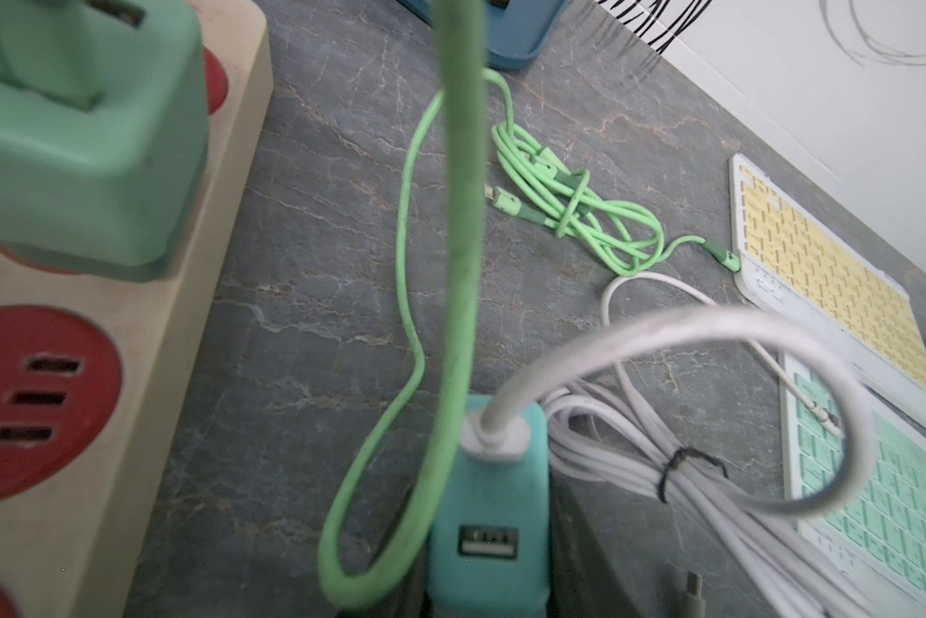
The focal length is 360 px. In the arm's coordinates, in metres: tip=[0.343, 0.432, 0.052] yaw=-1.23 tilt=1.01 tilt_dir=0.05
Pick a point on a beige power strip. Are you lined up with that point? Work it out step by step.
Beige power strip: at (59, 535)
Going straight down, the gripper lands at: (489, 499)
Offset right in the picture: about -0.087 m
Offset up in the picture: about -0.006 m
Picture right, in the arm's axes = (cos(yaw), sin(yaw)) = (cos(-1.23), sin(-1.23)) = (0.334, -0.942)
Picture up, in the arm's axes = (-sin(yaw), cos(yaw)) = (0.942, 0.334)
Move = offset right * picture right + offset up * picture up = -0.087 * (0.334, -0.942) + (-0.006) * (0.942, 0.334) = (-0.035, 0.080) m
Goal = tip + move = (0.343, 0.432) + (-0.035, 0.080) = (0.308, 0.512) m
Length of the move = sqrt((-0.035)^2 + 0.080^2) = 0.087 m
Lined up (within 0.02 m)? 0.087 >= 0.02, so no
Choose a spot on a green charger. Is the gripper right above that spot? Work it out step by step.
Green charger: at (92, 79)
Going straight down, the gripper lands at: (489, 499)
Offset right in the picture: about -0.085 m
Offset up in the picture: about 0.051 m
Picture right, in the arm's axes = (cos(yaw), sin(yaw)) = (cos(-1.23), sin(-1.23)) = (0.334, -0.942)
Picture up, in the arm's axes = (-sin(yaw), cos(yaw)) = (0.942, 0.334)
Move = offset right * picture right + offset up * picture up = -0.085 * (0.334, -0.942) + 0.051 * (0.942, 0.334) = (0.020, 0.097) m
Goal = tip + move = (0.343, 0.432) + (0.020, 0.097) = (0.363, 0.529) m
Length of the move = sqrt(0.020^2 + 0.097^2) = 0.099 m
Lined up (within 0.02 m)? 0.099 >= 0.02, so no
